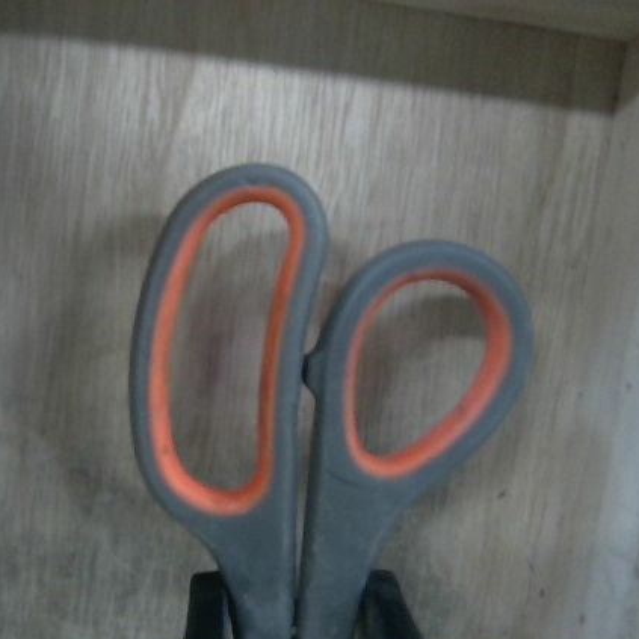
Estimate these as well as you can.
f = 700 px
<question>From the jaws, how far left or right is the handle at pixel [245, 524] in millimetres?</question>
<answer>11 to the left</answer>
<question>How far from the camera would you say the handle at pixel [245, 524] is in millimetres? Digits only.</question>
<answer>137</answer>
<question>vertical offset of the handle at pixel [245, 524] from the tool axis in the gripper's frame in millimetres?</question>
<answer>29 up</answer>
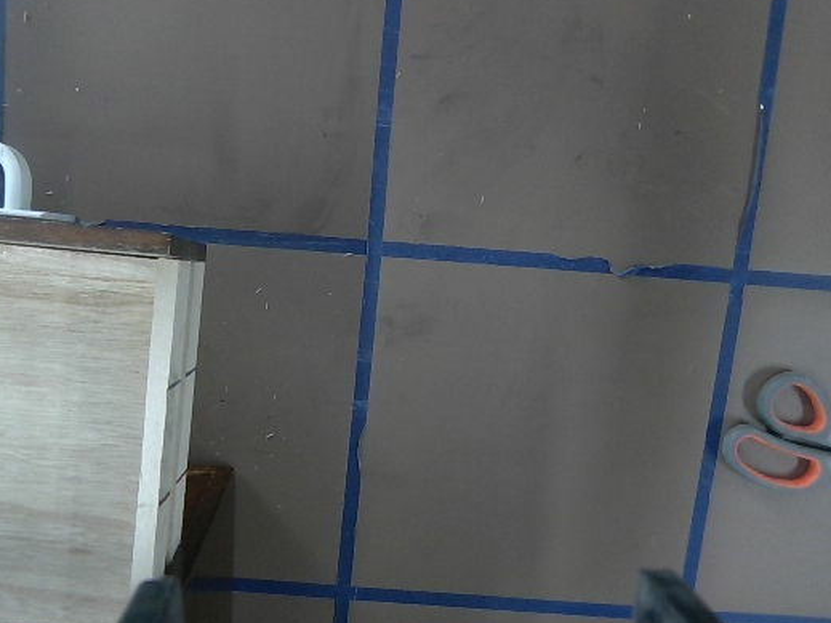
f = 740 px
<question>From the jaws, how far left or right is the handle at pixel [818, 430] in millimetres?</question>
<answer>297 to the right</answer>
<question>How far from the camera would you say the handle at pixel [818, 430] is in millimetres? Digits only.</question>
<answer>491</answer>
